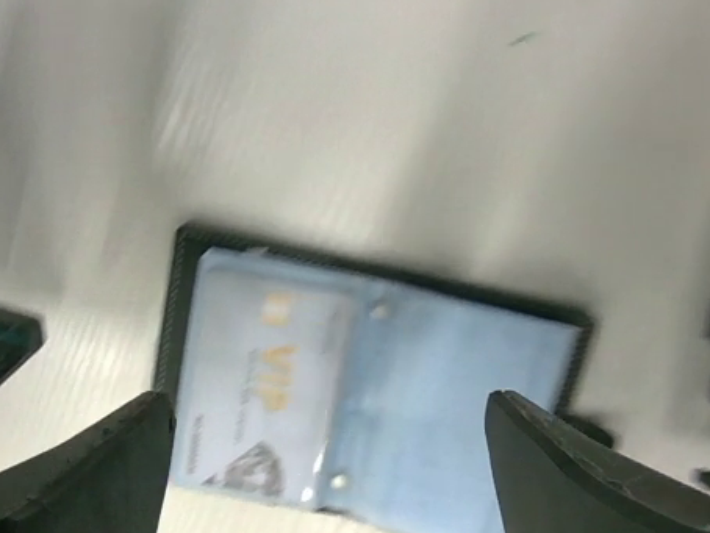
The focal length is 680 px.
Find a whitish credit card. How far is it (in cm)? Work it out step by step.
Location: (271, 325)
Endpoints: (235, 492), (279, 282)
Apparent span = sqrt((279 - 235)**2 + (492 - 282)**2) = 215 px
True span ~ 8.5 cm
Depth = focal length * true span / apparent span = 680 * 8.5 / 215 = 26.9 cm
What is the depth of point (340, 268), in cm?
24.7
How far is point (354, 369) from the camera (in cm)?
25.3
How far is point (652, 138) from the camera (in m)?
0.234
